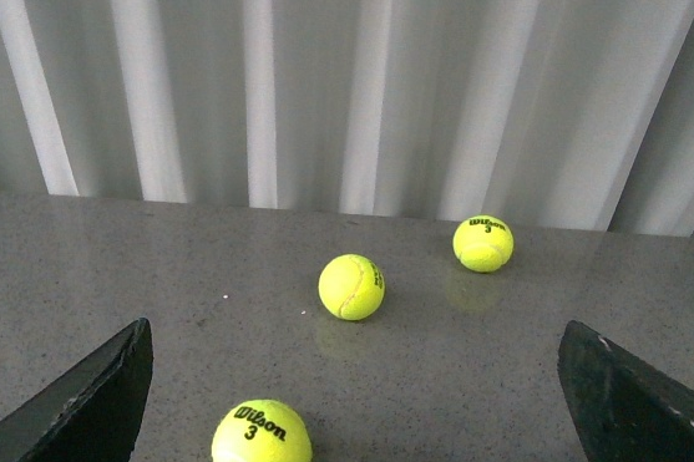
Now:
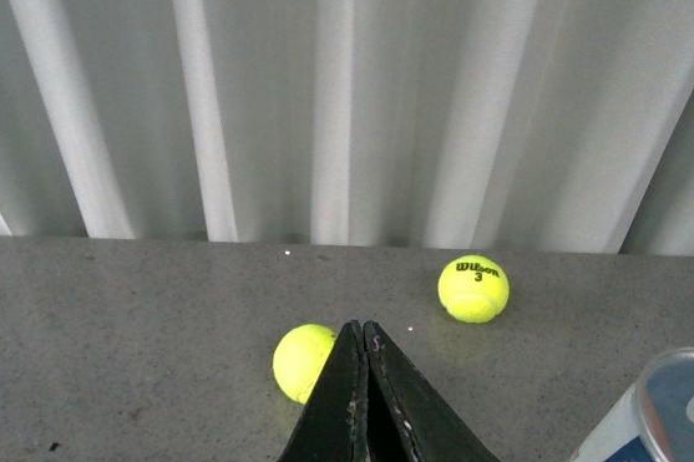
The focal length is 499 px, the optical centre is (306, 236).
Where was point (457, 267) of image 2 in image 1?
[470, 222]
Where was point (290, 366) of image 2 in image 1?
[335, 281]
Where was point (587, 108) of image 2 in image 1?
[579, 97]
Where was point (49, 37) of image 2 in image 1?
[137, 20]
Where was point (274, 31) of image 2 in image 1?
[323, 22]
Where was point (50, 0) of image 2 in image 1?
out of view
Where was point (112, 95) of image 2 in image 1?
[182, 71]
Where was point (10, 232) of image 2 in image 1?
[77, 192]
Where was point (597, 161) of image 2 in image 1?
[588, 143]
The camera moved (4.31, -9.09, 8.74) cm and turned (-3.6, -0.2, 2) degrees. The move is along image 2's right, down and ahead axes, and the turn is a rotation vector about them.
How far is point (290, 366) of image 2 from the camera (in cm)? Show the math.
Same point in image 1: (335, 281)
Lens distortion: small
Without the rotation = (335, 281) rotated by (3.6, 0.2, -2) degrees = (338, 248)
Parallax in y = 248 - 366 = -118 px
Pixels from centre = 248 - 236 = 12 px
Depth = (focal length * move down - pixels from centre * move ahead) / parallax = (499 * (-9.09) - 12 * 8.74) / (-118) = (-4535.91 - 104.88) / (-118) = -4640.79 / (-118) = 39.3 cm
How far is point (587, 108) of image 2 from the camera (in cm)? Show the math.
Same point in image 1: (579, 97)
Lens distortion: small
Without the rotation = (579, 97) rotated by (3.6, 0.2, -2) degrees = (581, 52)
Parallax in y = 52 - 108 = -56 px
Pixels from centre = 52 - 236 = -184 px
Depth = (focal length * move down - pixels from centre * move ahead) / parallax = (499 * (-9.09) - (-184) * 8.74) / (-56) = (-4535.91 - (-1608.16)) / (-56) = -2927.75 / (-56) = 52.3 cm
